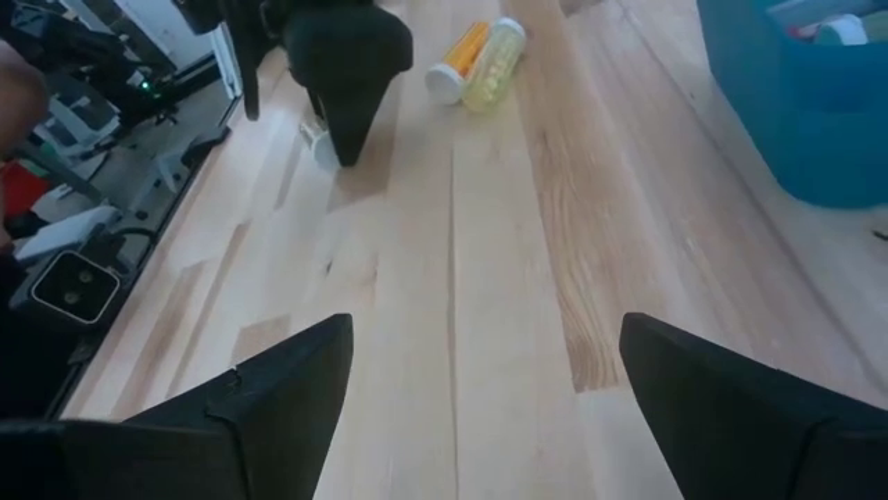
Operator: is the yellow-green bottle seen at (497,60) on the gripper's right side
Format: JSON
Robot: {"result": true}
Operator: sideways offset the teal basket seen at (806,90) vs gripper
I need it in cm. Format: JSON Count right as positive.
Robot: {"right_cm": 8.5}
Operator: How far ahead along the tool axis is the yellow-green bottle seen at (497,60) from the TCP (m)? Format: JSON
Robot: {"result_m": 0.216}
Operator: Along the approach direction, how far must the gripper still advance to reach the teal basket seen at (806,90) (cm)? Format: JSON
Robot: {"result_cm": 3.0}
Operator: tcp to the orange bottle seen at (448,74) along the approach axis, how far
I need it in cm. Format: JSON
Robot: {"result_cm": 21.2}
